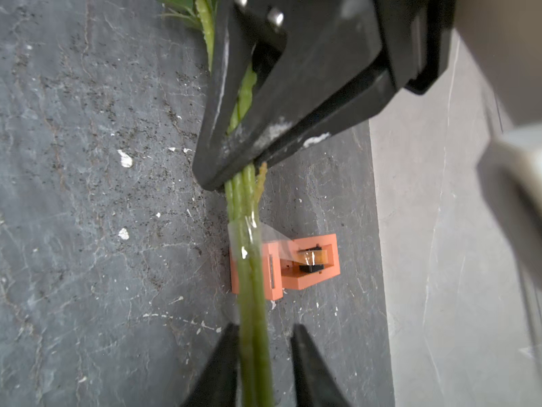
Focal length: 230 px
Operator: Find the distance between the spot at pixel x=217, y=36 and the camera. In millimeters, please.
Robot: I'd say 81 mm.
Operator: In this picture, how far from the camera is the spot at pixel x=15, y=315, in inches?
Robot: I'd estimate 4.7 in.
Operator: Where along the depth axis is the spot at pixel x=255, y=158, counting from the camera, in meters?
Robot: I'd estimate 0.087 m.
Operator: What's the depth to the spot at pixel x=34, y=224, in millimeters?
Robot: That's 128 mm.
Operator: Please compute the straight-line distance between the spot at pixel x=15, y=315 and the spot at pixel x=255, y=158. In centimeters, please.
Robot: Estimated: 15.0 cm.
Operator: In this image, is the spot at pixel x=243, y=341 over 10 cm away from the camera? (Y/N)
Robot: N
